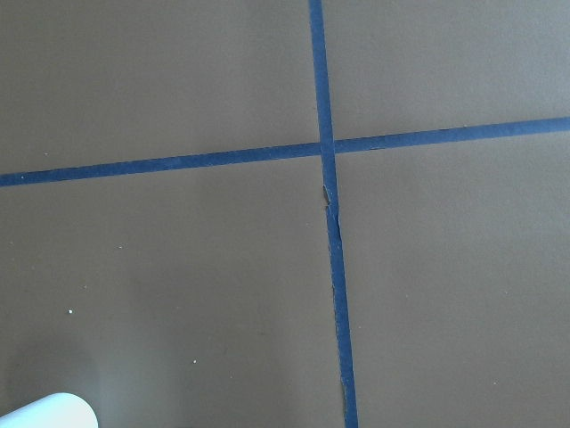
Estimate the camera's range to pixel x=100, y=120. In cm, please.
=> About 32.7 centimetres.
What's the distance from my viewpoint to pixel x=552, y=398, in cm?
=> Looks like 30.6 centimetres.
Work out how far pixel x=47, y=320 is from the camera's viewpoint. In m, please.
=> Roughly 0.330 metres.
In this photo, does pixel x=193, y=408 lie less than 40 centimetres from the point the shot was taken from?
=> Yes.
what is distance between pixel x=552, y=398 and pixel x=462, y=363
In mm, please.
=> 71 millimetres
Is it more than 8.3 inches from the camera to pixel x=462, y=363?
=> Yes.
